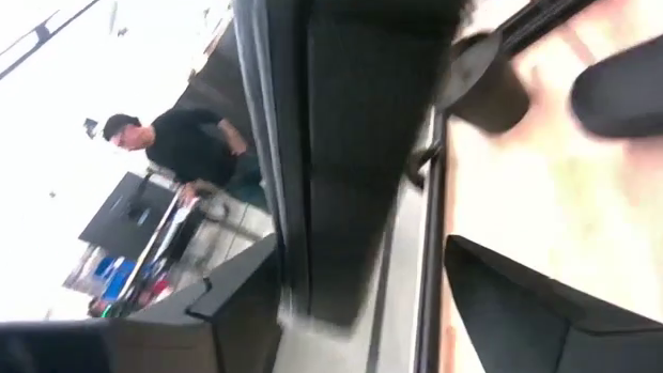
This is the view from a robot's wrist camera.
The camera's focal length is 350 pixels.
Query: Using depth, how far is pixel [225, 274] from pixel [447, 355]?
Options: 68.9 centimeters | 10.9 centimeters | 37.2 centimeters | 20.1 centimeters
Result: 37.2 centimeters
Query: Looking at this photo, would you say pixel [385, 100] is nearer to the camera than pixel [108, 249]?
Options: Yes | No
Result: Yes
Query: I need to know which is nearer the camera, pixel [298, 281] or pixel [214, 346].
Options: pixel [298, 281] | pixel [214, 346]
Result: pixel [214, 346]
